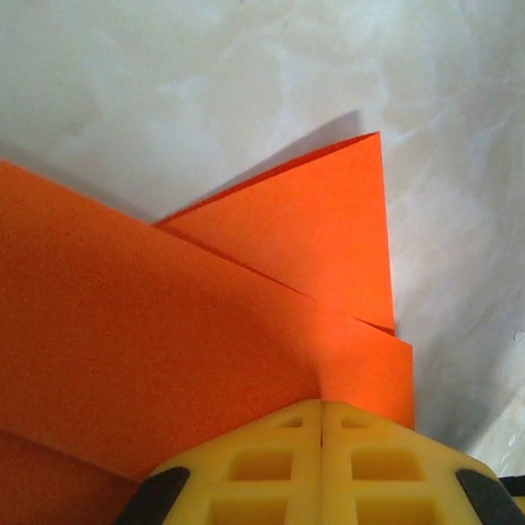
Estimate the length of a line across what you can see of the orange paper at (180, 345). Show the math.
Actual size ≈ 3.5 cm
Edges: (123, 475), (219, 257)
Apparent size = √((219 − 123)² + (475 − 257)²) = 238 px
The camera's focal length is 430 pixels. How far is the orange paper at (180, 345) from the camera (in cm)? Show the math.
Depth = focal length × actual size / apparent size = 430 × 3.5 / 238 = 6.3 cm
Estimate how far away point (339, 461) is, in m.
0.067
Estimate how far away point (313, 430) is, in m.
0.077
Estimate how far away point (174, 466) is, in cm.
6.5
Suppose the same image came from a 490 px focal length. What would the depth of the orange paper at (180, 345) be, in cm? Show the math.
Depth = focal length × actual size / apparent size = 490 × 3.5 / 238 = 7.2 cm
